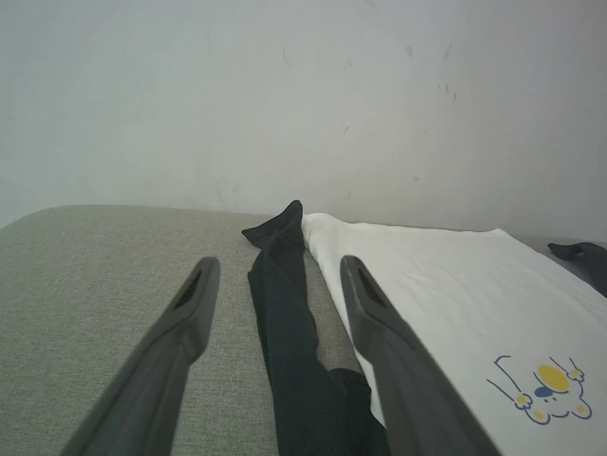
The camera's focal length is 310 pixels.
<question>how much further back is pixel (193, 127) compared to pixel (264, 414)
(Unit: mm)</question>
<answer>347</answer>
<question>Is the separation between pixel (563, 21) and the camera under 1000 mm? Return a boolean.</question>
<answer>True</answer>
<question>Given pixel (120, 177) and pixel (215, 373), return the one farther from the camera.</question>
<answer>pixel (120, 177)</answer>
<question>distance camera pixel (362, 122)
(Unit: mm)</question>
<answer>564</answer>
